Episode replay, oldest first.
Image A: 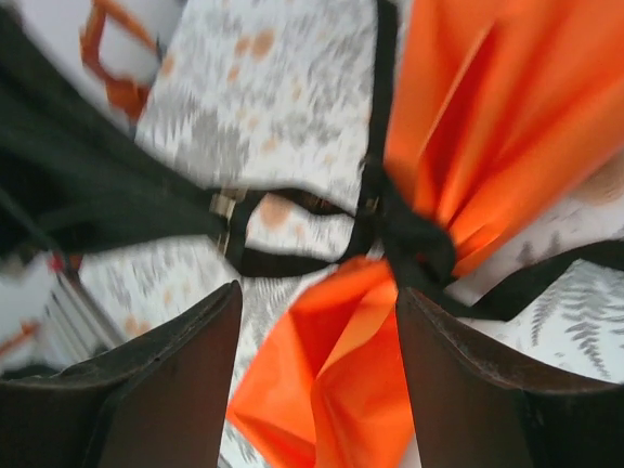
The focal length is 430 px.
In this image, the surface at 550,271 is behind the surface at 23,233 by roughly 9 centimeters.
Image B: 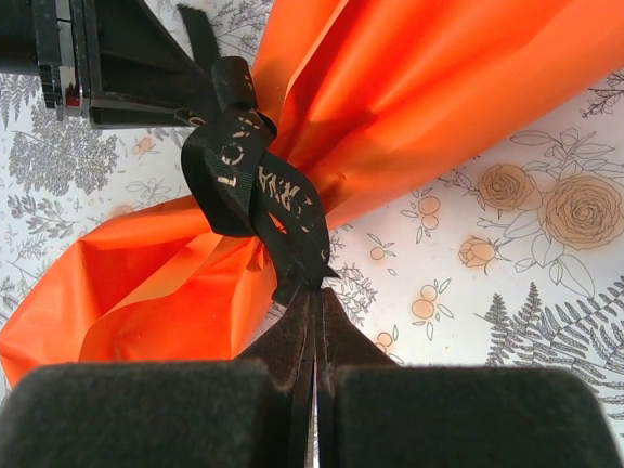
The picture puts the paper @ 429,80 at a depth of 19 centimeters.
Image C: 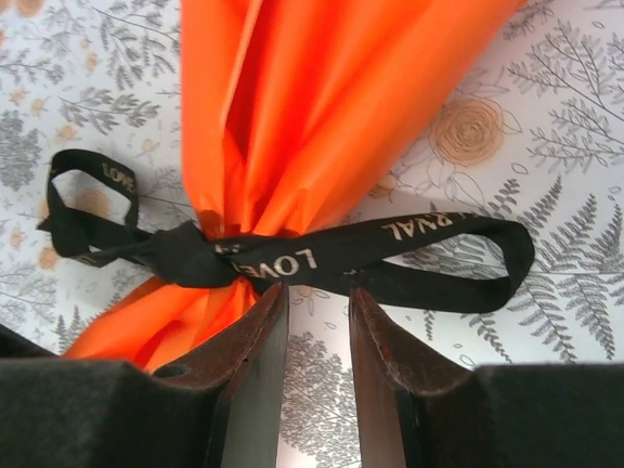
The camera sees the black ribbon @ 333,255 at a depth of 21 centimeters.
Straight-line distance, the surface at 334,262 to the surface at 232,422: 16 centimeters.
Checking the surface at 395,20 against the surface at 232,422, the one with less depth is the surface at 232,422.
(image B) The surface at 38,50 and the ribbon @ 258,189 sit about 14 centimeters from each other.
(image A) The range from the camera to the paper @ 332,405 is 28 centimeters.
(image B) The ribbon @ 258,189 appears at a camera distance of 17 centimeters.
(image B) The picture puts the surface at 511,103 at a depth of 17 centimeters.
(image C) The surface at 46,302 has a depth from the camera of 36 centimeters.
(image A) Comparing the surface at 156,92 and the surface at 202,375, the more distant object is the surface at 156,92.
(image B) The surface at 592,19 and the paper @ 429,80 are 6 centimeters apart.
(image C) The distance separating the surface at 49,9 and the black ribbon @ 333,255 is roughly 36 centimeters.
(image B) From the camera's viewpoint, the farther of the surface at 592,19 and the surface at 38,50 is the surface at 38,50.
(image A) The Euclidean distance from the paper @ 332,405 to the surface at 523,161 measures 19 centimeters.
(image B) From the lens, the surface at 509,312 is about 23 centimeters away.
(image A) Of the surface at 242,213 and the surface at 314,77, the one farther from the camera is the surface at 314,77.
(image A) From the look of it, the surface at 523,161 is 24 centimeters from the camera.
